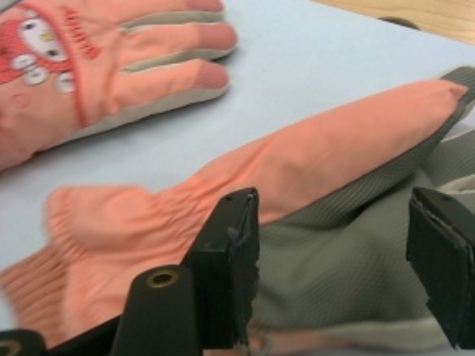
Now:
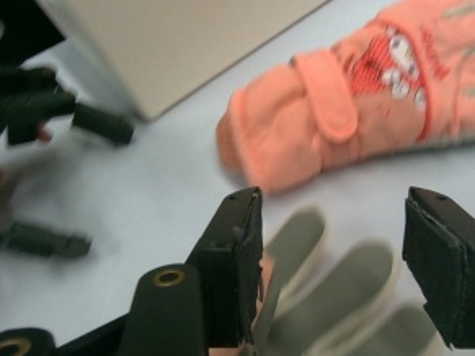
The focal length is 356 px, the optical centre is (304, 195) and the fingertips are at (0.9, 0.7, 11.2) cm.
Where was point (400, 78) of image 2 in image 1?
[34, 64]
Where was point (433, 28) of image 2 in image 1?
[80, 8]
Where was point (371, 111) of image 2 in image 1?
[7, 103]
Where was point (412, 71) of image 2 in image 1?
[53, 55]
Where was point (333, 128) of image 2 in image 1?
out of view
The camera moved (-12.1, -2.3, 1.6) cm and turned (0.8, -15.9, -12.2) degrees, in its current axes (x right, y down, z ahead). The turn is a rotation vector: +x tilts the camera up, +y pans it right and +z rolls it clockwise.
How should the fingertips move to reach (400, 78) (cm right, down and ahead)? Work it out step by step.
Match in image 1: (34, 64)
Lens distortion: small
Without the rotation = (34, 64) rotated by (-0.8, 15.9, 12.2) degrees = (192, 50)
Shift in x = 192 - 400 = -208 px
Pixels from centre = 192 - 304 = -112 px
Depth = (focal length * move right - pixels from centre * move ahead) / shift = (356 * (-12.1) - (-112) * 1.6) / (-208) = (-4307.6 - (-179.2)) / (-208) = -4128.4 / (-208) = 19.8 cm
Right of the camera = (x - centre x) * depth / focal length = (400 - 304) * 19.8 / 356 = 5.3 cm
Down from the camera = (y - centre y) * depth / focal length = (78 - 195) * 19.8 / 356 = -6.5 cm
From the fingertips = (right, down, depth) - fingertips = (5.3, -6.5, 19.8) - (0.9, 0.7, 11.2) = (4.4, -7.2, 8.6) cm
Between the fingers? no
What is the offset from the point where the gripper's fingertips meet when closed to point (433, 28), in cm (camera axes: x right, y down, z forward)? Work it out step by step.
Match in image 1: (80, 8)
Lens distortion: small
Without the rotation = (80, 8) rotated by (-0.8, 15.9, 12.2) degrees = (238, 5)
Shift in x = 238 - 433 = -195 px
Pixels from centre = 238 - 304 = -66 px
Depth = (focal length * move right - pixels from centre * move ahead) / shift = (356 * (-12.1) - (-66) * 1.6) / (-195) = (-4307.6 - (-105.6)) / (-195) = -4202 / (-195) = 21.5 cm
Right of the camera = (x - centre x) * depth / focal length = (433 - 304) * 21.5 / 356 = 7.8 cm
Down from the camera = (y - centre y) * depth / focal length = (28 - 195) * 21.5 / 356 = -10.1 cm
From the fingertips = (right, down, depth) - fingertips = (7.8, -10.1, 21.5) - (0.9, 0.7, 11.2) = (6.9, -10.8, 10.3) cm
Between the fingers? no
